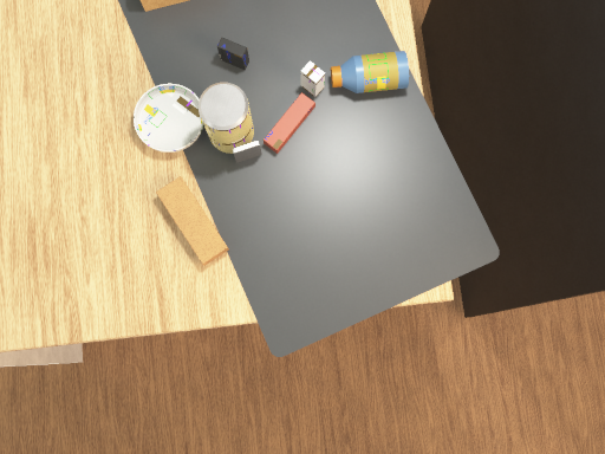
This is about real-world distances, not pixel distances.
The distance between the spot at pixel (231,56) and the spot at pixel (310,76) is 5 inches.
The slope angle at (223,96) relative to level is 0 degrees.
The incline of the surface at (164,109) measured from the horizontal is 0 degrees.
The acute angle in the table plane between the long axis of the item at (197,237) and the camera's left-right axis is 56 degrees.
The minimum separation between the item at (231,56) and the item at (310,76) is 3 inches.
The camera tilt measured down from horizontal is 80 degrees.
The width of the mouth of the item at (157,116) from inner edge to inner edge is 4 inches.
